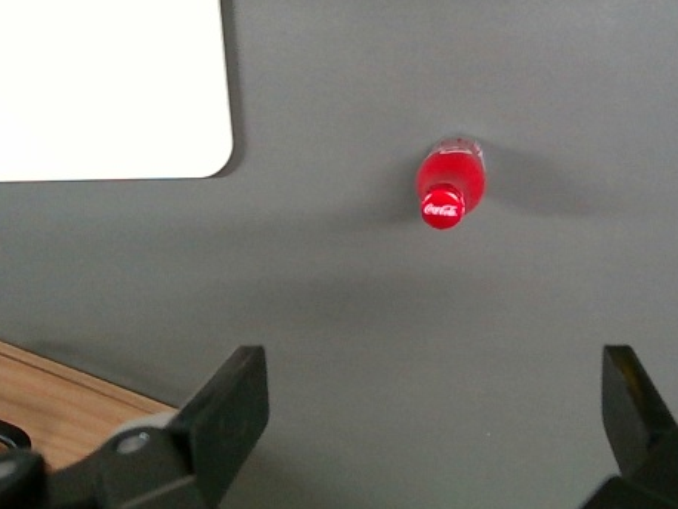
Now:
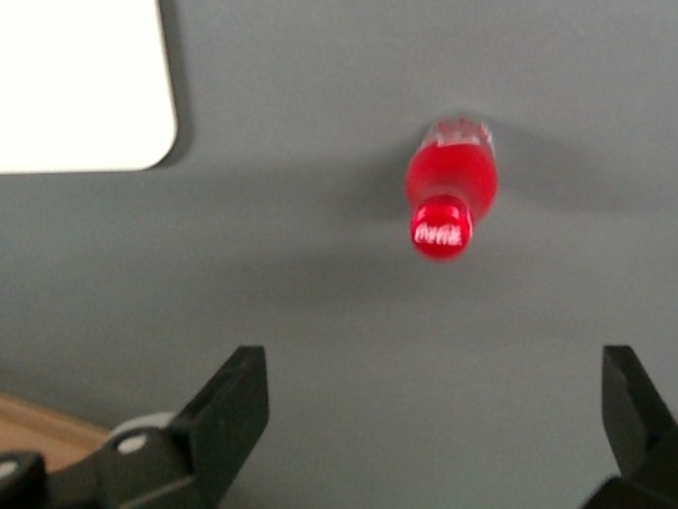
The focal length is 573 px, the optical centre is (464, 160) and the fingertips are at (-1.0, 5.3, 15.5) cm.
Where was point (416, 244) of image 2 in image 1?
[425, 217]
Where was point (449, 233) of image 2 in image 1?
[448, 210]
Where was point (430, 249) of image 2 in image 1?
[434, 219]
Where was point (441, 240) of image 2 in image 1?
[442, 213]
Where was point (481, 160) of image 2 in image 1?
[473, 165]
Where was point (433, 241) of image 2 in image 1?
[436, 214]
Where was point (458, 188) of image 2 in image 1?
[455, 181]
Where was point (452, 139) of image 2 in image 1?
[451, 150]
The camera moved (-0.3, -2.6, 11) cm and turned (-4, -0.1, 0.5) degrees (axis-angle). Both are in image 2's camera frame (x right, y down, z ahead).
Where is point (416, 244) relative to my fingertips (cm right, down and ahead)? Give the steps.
Same point in image 1: (425, 217)
Lens distortion: small
Without the rotation = (425, 217) rotated by (4, 0.1, -0.5) degrees = (427, 177)
Shift in y = 177 - 244 = -67 px
Pixels from centre = 177 - 160 = 17 px
Depth = (focal length * move down - pixels from centre * move ahead) / shift = (573 * (-2.6) - 17 * 11) / (-67) = (-1489.8 - 187) / (-67) = -1676.8 / (-67) = 25.0 cm
Right of the camera = (x - centre x) * depth / focal length = (416 - 464) * 25.0 / 573 = -2.1 cm
Down from the camera = (y - centre y) * depth / focal length = (244 - 160) * 25.0 / 573 = 3.7 cm
From the fingertips = (right, down, depth) - fingertips = (-2.1, 3.7, 25.0) - (-1.0, 5.3, 15.5) = (-1.1, -1.6, 9.5) cm
Between the fingers? no
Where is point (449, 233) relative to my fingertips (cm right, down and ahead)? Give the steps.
Same point in image 1: (448, 210)
Lens distortion: small
Without the rotation = (448, 210) rotated by (4, 0.1, -0.5) degrees = (449, 170)
Shift in y = 170 - 233 = -63 px
Pixels from centre = 170 - 160 = 10 px
Depth = (focal length * move down - pixels from centre * move ahead) / shift = (573 * (-2.6) - 10 * 11) / (-63) = (-1489.8 - 110) / (-63) = -1599.8 / (-63) = 25.4 cm
Right of the camera = (x - centre x) * depth / focal length = (449 - 464) * 25.4 / 573 = -0.7 cm
Down from the camera = (y - centre y) * depth / focal length = (233 - 160) * 25.4 / 573 = 3.2 cm
From the fingertips = (right, down, depth) - fingertips = (-0.7, 3.2, 25.4) - (-1.0, 5.3, 15.5) = (0.3, -2.1, 9.9) cm
Between the fingers? no
